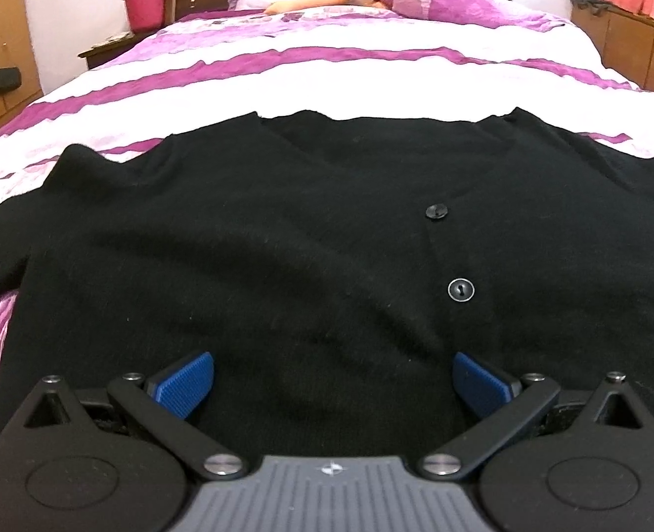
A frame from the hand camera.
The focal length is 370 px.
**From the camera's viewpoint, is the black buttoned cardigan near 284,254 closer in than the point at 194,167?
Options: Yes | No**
Yes

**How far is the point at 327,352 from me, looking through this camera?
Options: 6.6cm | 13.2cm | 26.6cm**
13.2cm

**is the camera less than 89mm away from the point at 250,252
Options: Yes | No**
No

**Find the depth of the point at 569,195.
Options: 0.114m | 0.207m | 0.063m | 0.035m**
0.207m

